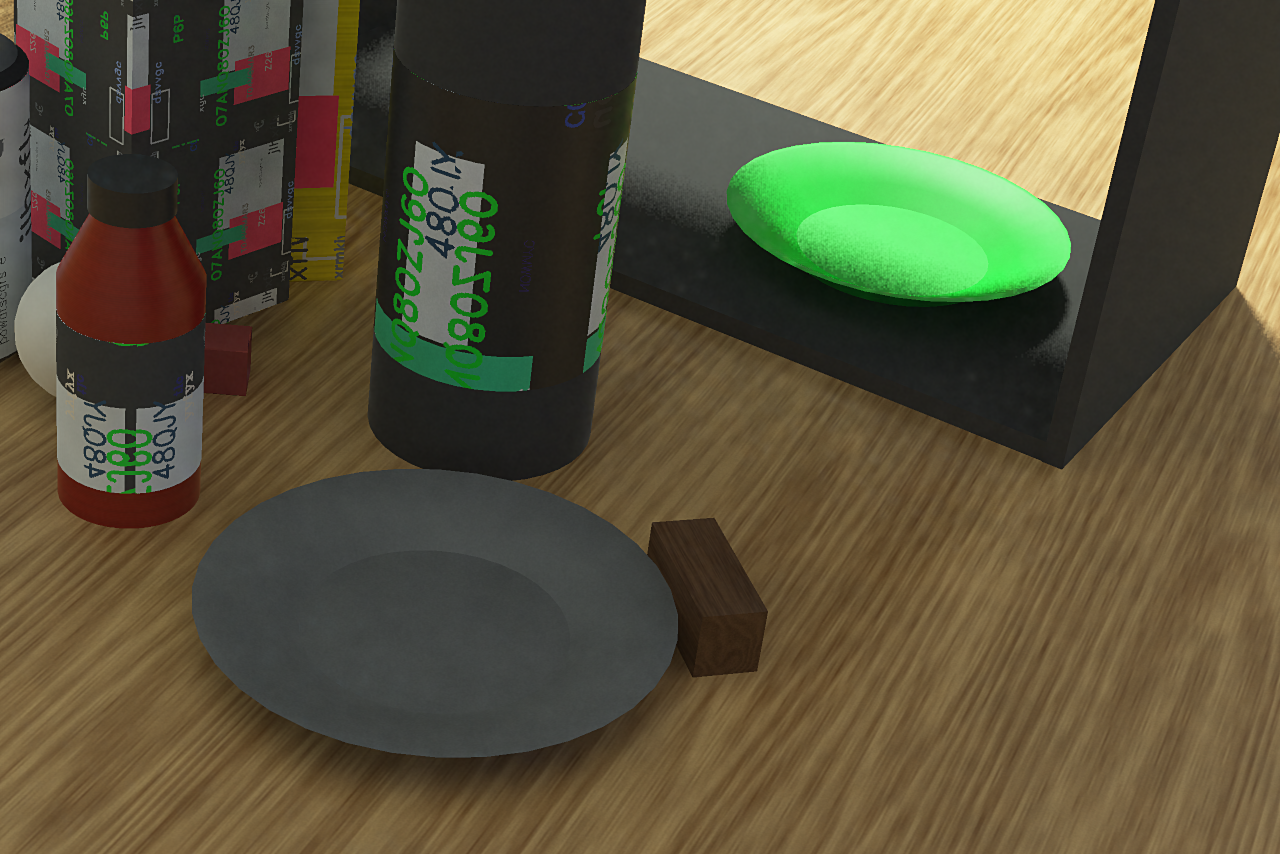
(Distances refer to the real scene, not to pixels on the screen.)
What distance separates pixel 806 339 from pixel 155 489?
29.9 centimetres

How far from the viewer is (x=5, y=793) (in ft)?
2.38

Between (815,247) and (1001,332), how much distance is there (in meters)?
0.10

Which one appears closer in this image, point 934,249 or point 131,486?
point 131,486

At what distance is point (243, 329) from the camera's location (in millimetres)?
938

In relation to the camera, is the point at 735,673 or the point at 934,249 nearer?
the point at 735,673

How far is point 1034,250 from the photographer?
3.539 ft

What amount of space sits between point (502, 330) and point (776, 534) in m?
0.13

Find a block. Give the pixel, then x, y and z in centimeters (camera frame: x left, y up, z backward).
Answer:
(227,359), at (16.0, 2.6, -92.5)

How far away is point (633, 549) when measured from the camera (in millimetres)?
849

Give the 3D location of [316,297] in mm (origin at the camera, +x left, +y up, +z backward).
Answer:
(137, 55, -1009)

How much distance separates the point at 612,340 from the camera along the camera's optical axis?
100.8 cm

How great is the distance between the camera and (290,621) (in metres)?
0.81

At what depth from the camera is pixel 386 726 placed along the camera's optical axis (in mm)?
755

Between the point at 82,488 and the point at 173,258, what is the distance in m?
0.09

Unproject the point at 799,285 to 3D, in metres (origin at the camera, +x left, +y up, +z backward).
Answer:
(-0.070, 0.062, -1.052)

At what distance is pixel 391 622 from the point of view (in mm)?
815
